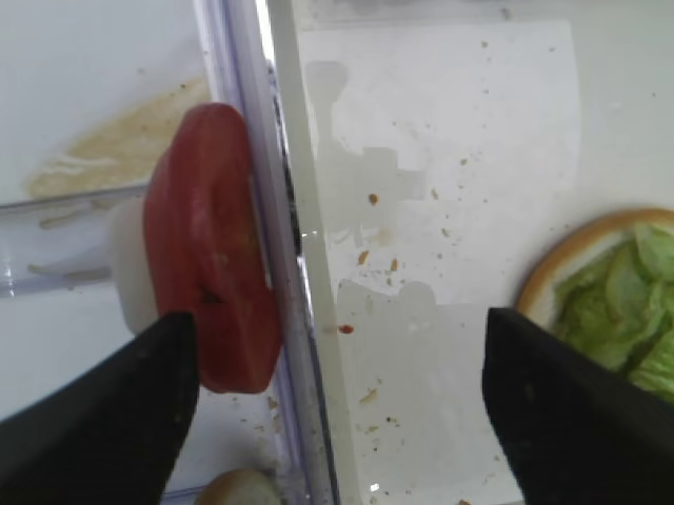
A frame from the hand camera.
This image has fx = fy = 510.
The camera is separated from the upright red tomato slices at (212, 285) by 5.5in.
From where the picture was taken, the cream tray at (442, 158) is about 7.7in away.
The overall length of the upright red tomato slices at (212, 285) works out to 3.2in.
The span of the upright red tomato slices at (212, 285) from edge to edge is 1.3in.
